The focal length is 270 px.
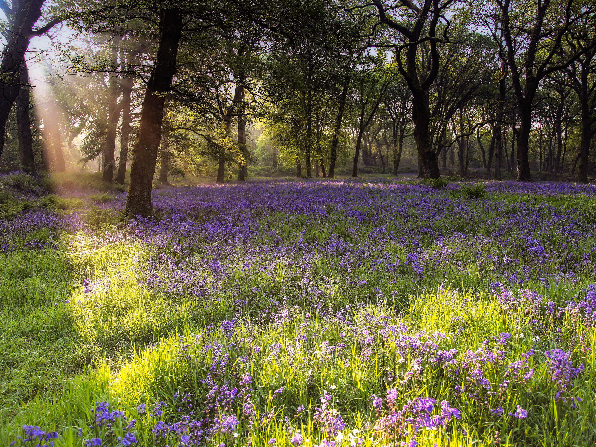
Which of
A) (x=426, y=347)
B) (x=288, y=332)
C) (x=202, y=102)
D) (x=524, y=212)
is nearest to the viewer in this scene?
(x=426, y=347)

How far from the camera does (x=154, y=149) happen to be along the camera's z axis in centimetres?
797

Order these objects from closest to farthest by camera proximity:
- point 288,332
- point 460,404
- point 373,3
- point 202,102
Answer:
point 460,404 < point 288,332 < point 202,102 < point 373,3

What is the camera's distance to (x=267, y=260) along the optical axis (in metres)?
4.49

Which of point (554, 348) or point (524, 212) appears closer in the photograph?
point (554, 348)

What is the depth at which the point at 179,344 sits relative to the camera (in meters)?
2.50

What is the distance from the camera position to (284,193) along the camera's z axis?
491 inches

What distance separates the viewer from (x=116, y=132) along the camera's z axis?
69.1 feet

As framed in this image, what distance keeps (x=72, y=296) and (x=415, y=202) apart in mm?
8506

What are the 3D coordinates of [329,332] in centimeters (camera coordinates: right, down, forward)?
(31, 105, 259)

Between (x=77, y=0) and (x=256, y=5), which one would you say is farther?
(x=77, y=0)

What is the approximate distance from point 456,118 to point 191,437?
5053 centimetres

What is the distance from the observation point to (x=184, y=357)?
2.31m

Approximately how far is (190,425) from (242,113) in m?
12.7

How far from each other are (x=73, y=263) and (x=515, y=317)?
21.3ft

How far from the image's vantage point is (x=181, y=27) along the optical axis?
763cm

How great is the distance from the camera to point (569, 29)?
57.2 feet

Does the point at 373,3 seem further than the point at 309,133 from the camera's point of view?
No

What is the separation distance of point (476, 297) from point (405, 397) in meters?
1.90

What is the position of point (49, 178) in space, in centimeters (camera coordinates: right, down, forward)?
(-1476, -266, 1670)

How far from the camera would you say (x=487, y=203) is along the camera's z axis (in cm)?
809

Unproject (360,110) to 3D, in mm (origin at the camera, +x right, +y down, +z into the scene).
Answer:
(7734, -13936, 32804)

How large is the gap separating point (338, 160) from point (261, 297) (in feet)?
141
